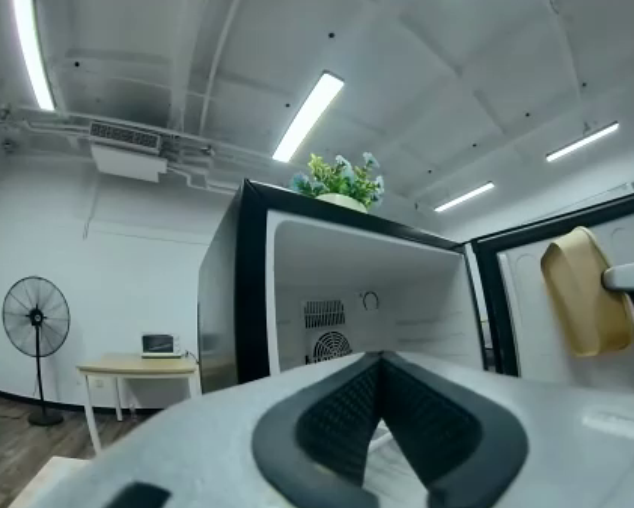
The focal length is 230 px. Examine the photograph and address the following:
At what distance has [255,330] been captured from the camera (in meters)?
0.148

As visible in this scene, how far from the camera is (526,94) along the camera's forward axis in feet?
5.312

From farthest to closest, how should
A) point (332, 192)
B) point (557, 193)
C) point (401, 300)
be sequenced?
1. point (557, 193)
2. point (401, 300)
3. point (332, 192)

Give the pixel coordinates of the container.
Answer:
[585,294]

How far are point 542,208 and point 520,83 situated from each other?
1.904 m

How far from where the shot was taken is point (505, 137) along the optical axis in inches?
89.81

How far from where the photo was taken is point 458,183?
3.354 metres

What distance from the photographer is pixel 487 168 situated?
2884 mm

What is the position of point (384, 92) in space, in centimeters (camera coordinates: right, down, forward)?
(63.6, -168.4, 198.6)

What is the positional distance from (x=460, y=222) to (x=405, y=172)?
1.351m

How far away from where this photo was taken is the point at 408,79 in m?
1.795

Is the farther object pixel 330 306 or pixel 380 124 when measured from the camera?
pixel 380 124

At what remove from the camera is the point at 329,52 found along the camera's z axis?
1585 millimetres

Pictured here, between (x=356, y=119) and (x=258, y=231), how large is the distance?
8.957 feet

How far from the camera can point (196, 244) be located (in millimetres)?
2490

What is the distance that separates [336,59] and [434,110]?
1.309 m

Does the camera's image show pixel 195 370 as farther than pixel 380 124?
No

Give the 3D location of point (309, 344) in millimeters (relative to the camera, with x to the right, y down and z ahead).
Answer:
(-15, 147, 366)
